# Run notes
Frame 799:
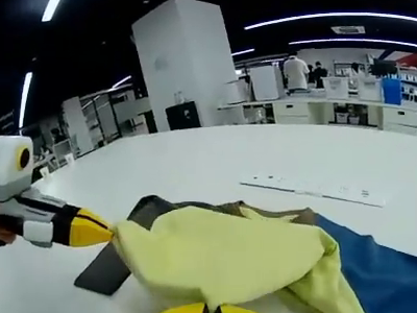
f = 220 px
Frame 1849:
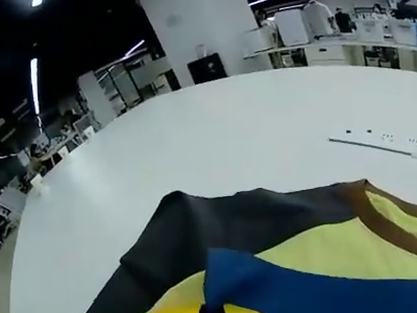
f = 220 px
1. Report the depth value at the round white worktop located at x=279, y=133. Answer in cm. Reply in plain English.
In this image, the depth of the round white worktop located at x=279, y=133 is roughly 35.5 centimetres.
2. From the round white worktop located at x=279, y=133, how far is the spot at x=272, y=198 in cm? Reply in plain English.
As the crow flies, the round white worktop located at x=279, y=133 to the spot at x=272, y=198 is 17.4 centimetres.
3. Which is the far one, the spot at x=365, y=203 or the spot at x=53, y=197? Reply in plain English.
Depth comparison of the spot at x=365, y=203 and the spot at x=53, y=197: the farther is the spot at x=53, y=197.
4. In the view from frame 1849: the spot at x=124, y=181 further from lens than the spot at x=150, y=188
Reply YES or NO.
YES.
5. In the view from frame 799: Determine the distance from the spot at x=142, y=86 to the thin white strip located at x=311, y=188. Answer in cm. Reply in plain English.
The straight-line distance between the spot at x=142, y=86 and the thin white strip located at x=311, y=188 is 361.3 centimetres.
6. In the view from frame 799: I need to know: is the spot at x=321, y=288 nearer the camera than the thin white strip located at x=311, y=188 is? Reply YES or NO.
YES.
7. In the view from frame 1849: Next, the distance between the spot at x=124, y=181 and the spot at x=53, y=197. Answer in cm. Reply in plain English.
The actual distance between the spot at x=124, y=181 and the spot at x=53, y=197 is close to 39.9 centimetres.
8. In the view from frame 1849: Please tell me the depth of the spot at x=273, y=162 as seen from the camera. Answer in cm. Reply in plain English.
The camera depth at the spot at x=273, y=162 is 28.7 centimetres.
